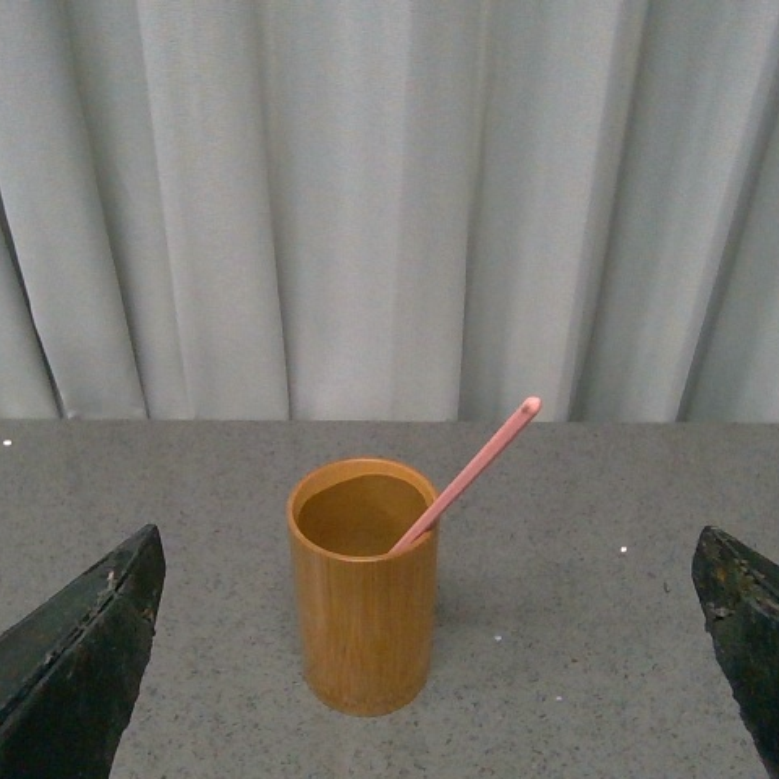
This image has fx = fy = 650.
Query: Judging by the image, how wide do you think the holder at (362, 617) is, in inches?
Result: Around 2.9 in, I'd say.
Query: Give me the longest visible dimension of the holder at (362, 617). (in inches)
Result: My estimate is 5.8 in.
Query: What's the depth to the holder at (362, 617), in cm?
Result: It's roughly 33.3 cm from the lens.
